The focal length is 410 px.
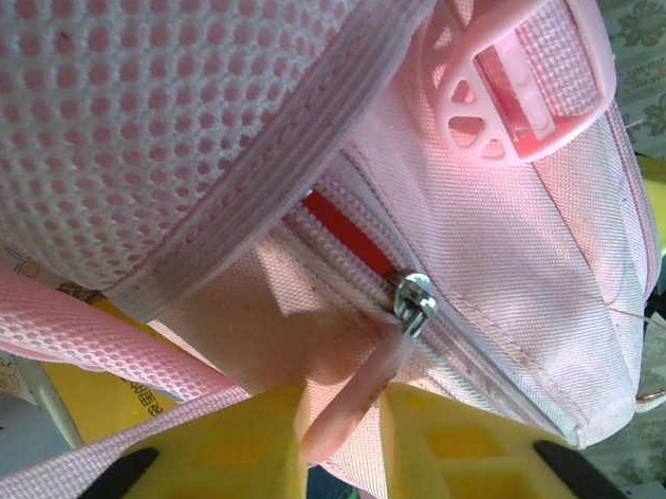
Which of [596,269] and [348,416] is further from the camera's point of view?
[596,269]

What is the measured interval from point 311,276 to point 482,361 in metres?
0.054

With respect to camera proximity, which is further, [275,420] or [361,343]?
[361,343]

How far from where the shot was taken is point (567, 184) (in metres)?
0.111

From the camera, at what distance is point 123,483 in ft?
0.182

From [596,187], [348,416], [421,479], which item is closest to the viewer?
[421,479]

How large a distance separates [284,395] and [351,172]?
48 millimetres

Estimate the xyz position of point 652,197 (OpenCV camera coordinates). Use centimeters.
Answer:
(13.6, -2.2, 17.1)

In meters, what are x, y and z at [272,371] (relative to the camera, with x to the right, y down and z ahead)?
(-0.015, 0.030, 0.101)

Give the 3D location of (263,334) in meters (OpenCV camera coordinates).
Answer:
(-0.016, 0.020, 0.098)

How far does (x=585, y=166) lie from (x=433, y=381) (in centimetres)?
7.1

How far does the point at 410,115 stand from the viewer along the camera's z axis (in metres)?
0.103

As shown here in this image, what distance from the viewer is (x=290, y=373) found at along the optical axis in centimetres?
10.0

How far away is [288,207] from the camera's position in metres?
0.080

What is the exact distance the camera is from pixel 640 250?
0.130m

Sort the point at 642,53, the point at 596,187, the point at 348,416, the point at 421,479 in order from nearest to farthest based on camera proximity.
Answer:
the point at 421,479 < the point at 348,416 < the point at 596,187 < the point at 642,53

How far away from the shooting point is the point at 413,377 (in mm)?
105

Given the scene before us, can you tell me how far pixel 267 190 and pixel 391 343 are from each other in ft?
0.140

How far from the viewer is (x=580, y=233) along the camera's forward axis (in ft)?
0.381

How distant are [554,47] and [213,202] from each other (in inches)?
3.33

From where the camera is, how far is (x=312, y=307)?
9.4 cm

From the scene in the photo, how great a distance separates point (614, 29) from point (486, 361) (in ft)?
2.399
